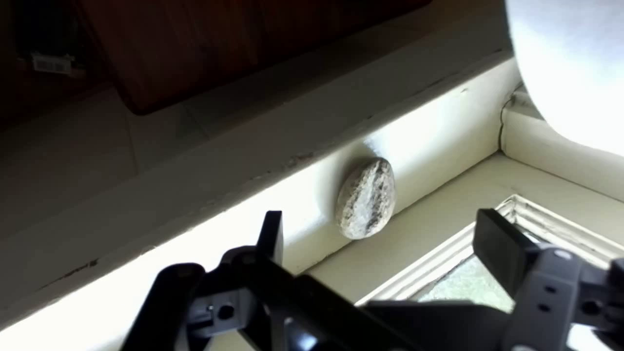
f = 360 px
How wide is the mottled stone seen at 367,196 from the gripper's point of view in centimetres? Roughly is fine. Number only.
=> 4
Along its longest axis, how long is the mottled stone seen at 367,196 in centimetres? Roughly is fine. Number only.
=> 6
